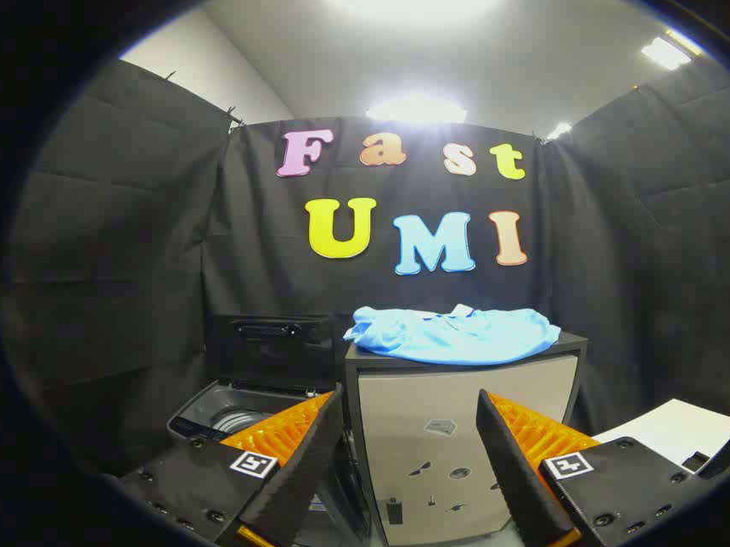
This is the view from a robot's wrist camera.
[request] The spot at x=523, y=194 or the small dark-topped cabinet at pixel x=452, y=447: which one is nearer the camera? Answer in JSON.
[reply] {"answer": "small dark-topped cabinet at pixel x=452, y=447"}
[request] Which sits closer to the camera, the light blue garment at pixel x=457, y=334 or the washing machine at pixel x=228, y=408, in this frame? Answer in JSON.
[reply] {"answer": "light blue garment"}
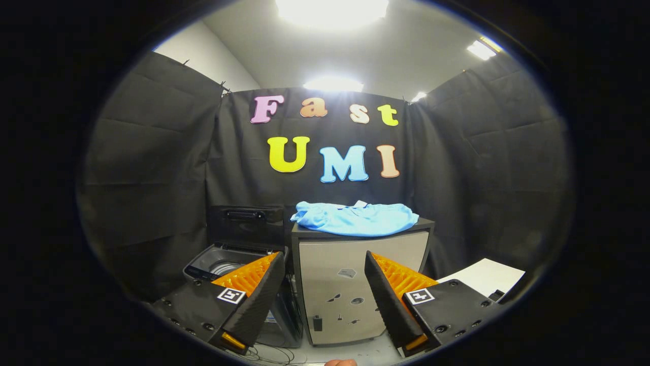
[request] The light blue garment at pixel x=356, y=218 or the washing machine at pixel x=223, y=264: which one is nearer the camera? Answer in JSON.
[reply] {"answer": "light blue garment"}
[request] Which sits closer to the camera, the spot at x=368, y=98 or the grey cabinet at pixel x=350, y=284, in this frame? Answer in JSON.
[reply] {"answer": "grey cabinet at pixel x=350, y=284"}
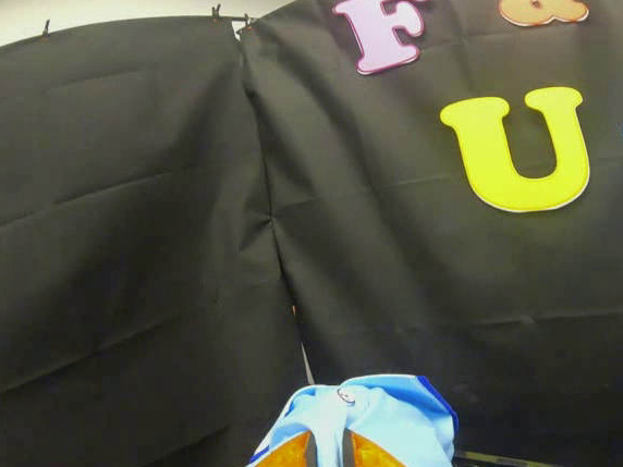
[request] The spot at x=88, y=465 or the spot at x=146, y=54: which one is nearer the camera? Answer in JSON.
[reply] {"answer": "spot at x=88, y=465"}
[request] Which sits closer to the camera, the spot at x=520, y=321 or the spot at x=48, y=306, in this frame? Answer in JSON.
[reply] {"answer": "spot at x=48, y=306"}
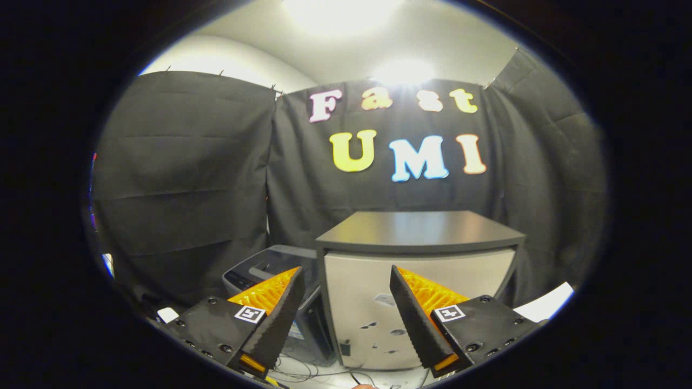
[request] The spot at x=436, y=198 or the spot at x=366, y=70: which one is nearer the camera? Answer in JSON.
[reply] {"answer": "spot at x=436, y=198"}
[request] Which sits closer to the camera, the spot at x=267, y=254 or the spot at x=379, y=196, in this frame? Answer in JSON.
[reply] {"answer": "spot at x=267, y=254"}
